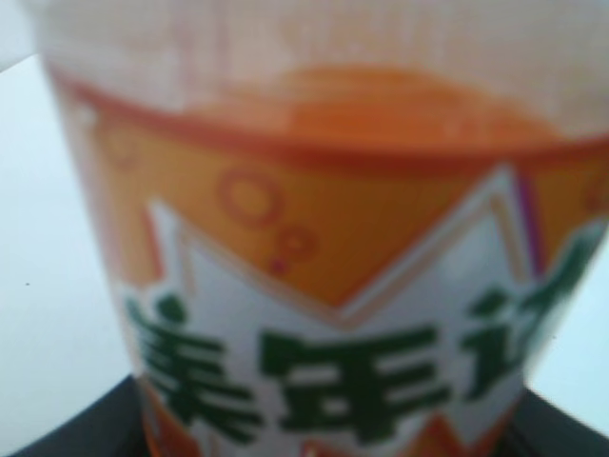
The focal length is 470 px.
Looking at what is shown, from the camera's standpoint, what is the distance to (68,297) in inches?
8.25

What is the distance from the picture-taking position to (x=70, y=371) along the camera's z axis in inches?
7.08

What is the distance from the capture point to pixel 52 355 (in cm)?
18.7

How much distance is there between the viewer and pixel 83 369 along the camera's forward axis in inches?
7.09

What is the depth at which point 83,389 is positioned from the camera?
0.571ft

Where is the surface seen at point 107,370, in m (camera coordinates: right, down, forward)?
(-0.075, 0.060, 0.180)

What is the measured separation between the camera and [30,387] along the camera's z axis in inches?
6.99

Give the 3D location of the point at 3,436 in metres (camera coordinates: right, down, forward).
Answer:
(-0.105, 0.078, 0.163)

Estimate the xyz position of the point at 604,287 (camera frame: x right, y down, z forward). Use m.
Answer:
(0.138, 0.034, 0.218)

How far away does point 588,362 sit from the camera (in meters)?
0.189

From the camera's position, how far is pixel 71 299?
209 millimetres

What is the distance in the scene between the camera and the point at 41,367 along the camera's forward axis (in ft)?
0.600
